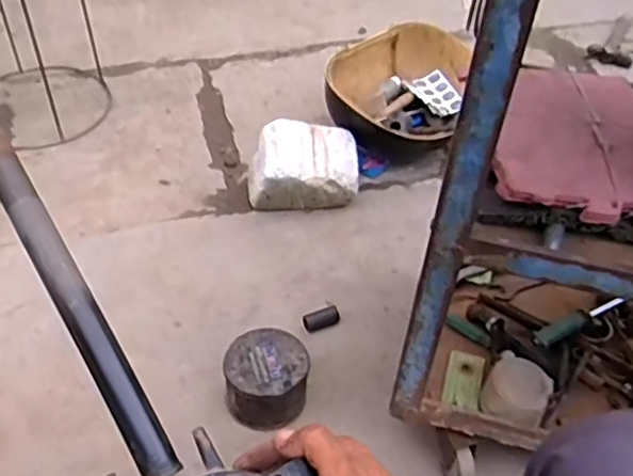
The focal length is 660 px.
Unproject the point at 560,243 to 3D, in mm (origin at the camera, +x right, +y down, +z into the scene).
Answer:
(259, 6, 704)

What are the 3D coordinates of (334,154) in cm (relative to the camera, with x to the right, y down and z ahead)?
(3.6, -17.1, 135.6)

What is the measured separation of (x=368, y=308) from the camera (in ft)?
3.899

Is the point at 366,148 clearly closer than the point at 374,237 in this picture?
No

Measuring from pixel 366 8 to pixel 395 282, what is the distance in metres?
1.106

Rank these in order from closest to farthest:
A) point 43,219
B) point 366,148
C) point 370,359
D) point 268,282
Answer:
point 43,219 → point 370,359 → point 268,282 → point 366,148

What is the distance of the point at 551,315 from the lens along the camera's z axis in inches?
41.15

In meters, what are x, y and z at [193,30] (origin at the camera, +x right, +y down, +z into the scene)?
(-0.349, -0.588, 1.878)

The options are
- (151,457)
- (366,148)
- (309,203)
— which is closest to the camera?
(151,457)

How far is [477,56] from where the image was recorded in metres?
0.548

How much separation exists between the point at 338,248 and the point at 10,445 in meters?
0.648

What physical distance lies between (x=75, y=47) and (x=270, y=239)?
921mm

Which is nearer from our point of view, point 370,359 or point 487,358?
point 487,358

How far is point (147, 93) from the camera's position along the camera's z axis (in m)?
1.676

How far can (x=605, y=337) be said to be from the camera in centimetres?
99.7

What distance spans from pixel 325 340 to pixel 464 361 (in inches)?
10.26

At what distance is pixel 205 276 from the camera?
122.3 cm

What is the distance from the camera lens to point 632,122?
81.4cm

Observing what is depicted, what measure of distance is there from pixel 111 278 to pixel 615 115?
883 millimetres

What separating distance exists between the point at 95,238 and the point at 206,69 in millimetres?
645

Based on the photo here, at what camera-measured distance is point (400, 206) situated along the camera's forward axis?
1364 mm

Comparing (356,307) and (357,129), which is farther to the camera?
(357,129)

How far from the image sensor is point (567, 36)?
6.172 feet
